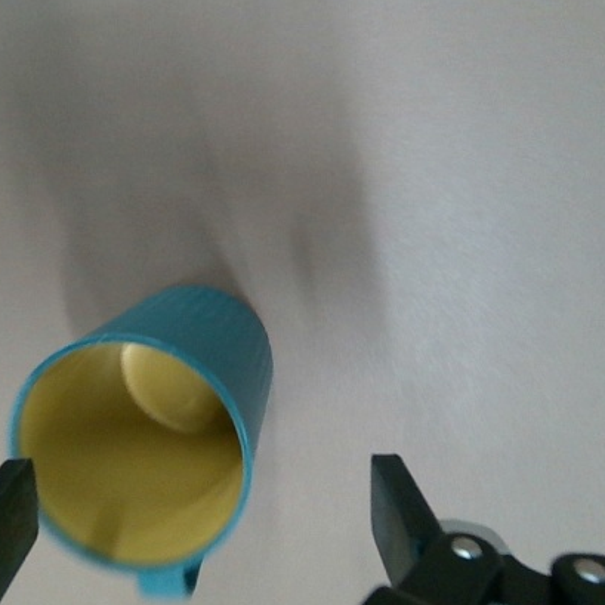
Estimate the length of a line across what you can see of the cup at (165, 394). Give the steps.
Actual span ≈ 11.3 cm
Opposite edges: (72, 549), (226, 295)
Span in pixels = √((226 - 72)² + (549 - 295)²) = 297 px
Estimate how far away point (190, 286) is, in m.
0.260
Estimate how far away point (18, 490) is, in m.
0.138
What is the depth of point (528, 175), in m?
0.236
